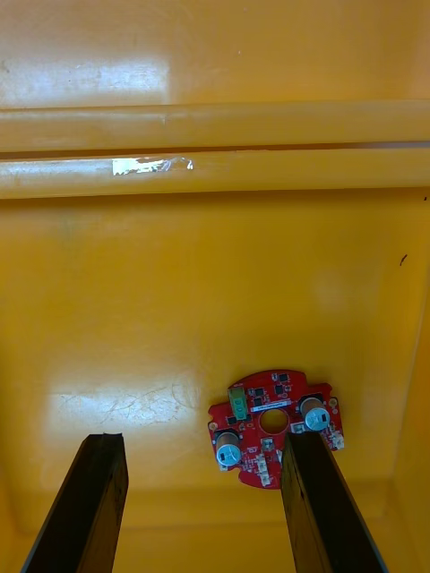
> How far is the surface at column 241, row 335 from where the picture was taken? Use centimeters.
23.1 cm
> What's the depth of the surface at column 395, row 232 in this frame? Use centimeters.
21.1 cm
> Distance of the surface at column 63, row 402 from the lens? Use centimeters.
24.6 cm
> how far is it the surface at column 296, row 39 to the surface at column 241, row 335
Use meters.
0.170 m
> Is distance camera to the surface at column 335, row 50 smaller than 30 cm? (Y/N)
Y
